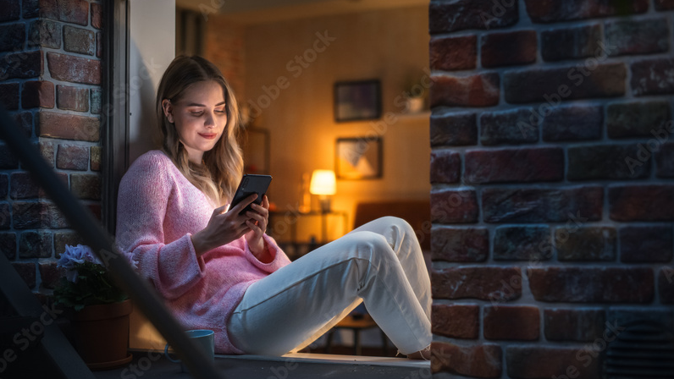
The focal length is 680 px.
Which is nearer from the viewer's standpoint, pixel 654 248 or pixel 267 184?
pixel 654 248

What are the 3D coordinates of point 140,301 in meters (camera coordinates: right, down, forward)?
(-0.29, 0.16, 1.00)

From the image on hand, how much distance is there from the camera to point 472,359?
1.45 m

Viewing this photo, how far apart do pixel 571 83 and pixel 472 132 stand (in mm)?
219

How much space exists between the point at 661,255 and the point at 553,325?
0.82ft

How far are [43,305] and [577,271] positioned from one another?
1445mm

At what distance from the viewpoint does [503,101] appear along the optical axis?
1.43m

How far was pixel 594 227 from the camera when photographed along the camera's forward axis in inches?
53.8

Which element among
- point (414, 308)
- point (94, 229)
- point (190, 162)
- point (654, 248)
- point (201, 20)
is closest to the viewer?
point (94, 229)

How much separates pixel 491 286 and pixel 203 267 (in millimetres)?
927

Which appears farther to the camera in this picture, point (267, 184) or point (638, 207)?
point (267, 184)

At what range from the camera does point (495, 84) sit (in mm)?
1441

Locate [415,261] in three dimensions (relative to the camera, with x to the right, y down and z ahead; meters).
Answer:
(0.24, 0.23, 2.13)

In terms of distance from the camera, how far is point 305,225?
7292 millimetres

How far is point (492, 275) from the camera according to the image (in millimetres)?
1432

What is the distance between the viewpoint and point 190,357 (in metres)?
0.95

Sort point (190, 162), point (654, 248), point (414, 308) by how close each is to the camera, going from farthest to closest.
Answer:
point (190, 162)
point (414, 308)
point (654, 248)

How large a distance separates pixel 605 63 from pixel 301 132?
20.1 feet

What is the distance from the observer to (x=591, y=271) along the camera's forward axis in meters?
1.37

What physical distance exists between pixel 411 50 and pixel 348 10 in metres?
0.82

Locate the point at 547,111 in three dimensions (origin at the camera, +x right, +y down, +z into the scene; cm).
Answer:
(43, -16, 140)

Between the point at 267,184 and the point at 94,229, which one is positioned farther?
the point at 267,184

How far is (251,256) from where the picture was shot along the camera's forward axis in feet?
7.40
